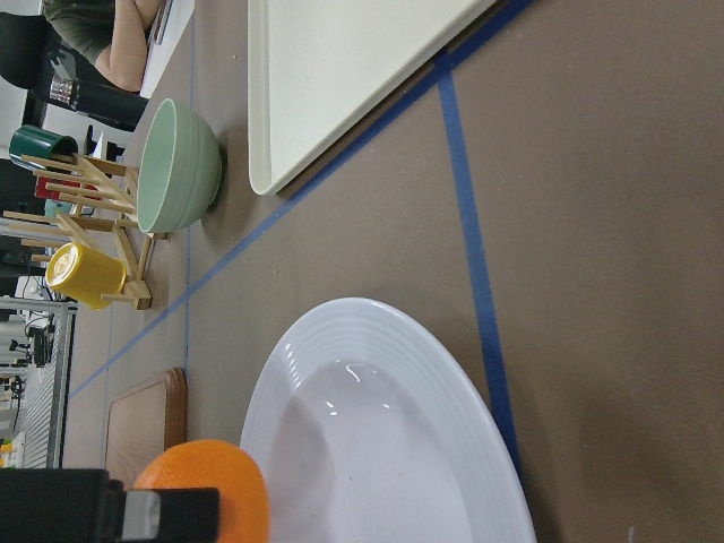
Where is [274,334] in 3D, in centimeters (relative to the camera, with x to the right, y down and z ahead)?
(-6.5, 4.8, 38.4)

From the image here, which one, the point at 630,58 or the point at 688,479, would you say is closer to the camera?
the point at 688,479

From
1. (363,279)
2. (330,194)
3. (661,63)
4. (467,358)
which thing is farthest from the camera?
(330,194)

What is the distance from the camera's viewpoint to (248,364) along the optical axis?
1.361ft

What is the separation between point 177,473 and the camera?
0.797 ft

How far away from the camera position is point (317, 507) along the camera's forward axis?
0.287 metres

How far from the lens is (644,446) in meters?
0.165

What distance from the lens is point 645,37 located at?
18.1 centimetres

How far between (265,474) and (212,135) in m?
0.335

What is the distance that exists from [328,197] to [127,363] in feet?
1.797

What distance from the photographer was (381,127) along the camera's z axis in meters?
0.303

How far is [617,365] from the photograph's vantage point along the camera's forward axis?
17.5cm

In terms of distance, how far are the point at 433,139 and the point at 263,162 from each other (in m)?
0.196

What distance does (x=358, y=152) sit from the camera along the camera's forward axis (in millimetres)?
322

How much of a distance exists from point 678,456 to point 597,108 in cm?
12.2

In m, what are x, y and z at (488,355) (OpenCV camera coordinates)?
(0.053, 0.036, 0.220)

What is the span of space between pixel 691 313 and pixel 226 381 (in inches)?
14.57

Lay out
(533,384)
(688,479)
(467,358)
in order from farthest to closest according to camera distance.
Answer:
(467,358) > (533,384) > (688,479)

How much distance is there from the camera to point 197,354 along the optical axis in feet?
1.692

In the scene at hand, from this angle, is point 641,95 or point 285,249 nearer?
point 641,95

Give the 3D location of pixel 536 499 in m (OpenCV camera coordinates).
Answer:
(0.065, 0.085, 0.193)

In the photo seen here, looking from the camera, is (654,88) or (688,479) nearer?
(688,479)
